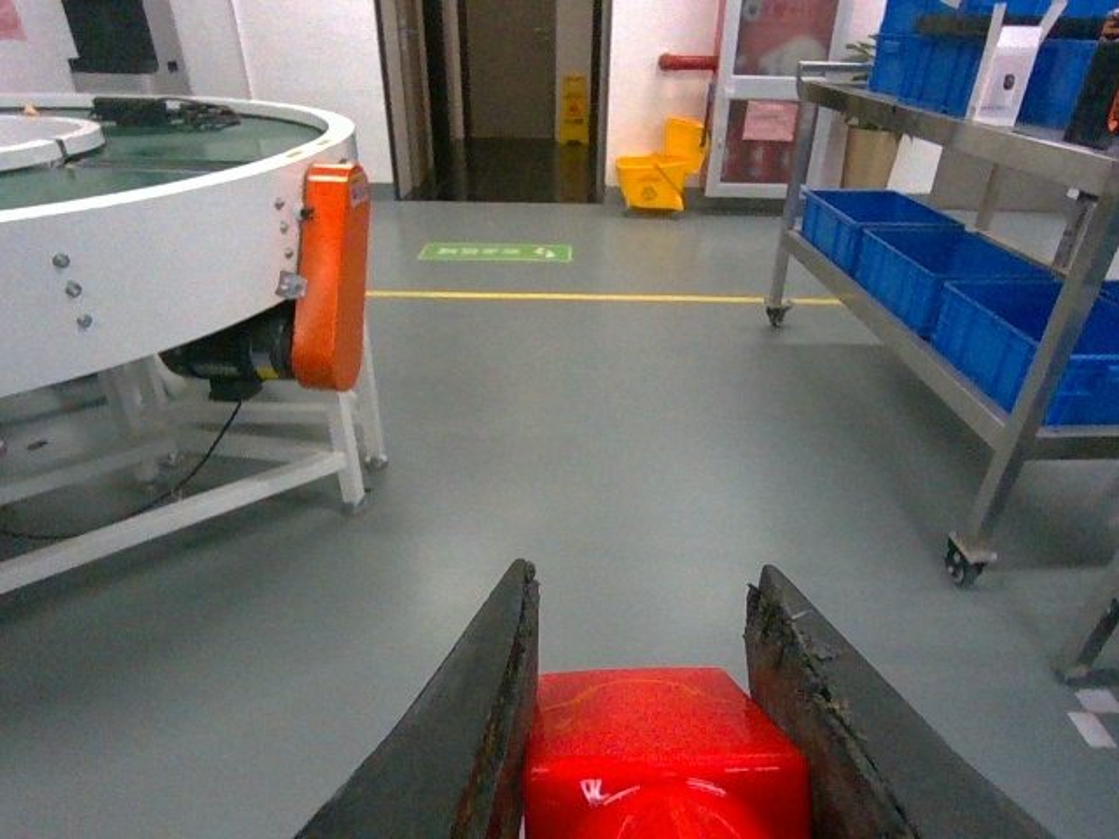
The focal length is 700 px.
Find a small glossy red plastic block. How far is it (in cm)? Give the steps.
Position in the image: (667, 752)
Edge pixels: (527, 753), (798, 753)
Size in pixels = 798 − 527 = 271 px
Physical size ≈ 3.1 cm
Distance from the camera = focal length × physical size ÷ size in pixels = 700 × 3.1 ÷ 271 = 8.0 cm
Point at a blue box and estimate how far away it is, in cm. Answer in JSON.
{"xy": [988, 332], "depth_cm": 151.7}
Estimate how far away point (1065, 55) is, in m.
1.516
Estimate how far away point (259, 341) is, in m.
1.363
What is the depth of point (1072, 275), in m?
1.217
